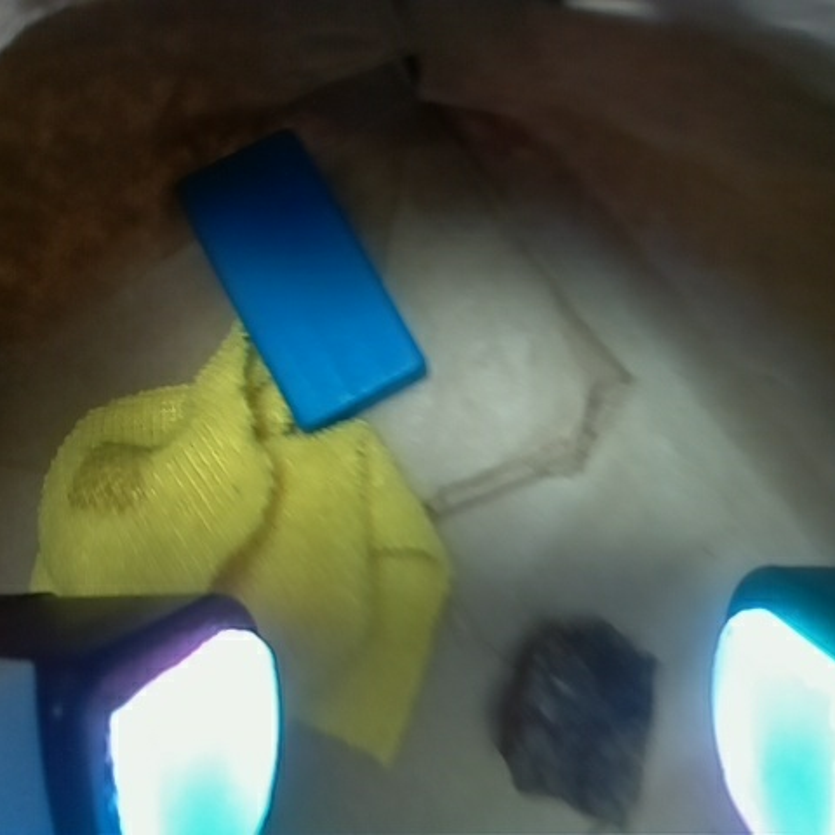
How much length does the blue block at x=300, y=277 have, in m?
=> 0.063 metres
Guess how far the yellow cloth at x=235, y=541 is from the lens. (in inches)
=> 3.9 inches
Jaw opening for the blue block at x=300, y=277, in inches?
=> 1.1 inches
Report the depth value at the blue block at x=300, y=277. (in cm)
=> 11.9 centimetres
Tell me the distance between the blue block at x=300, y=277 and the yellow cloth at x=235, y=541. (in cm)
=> 5.5 centimetres
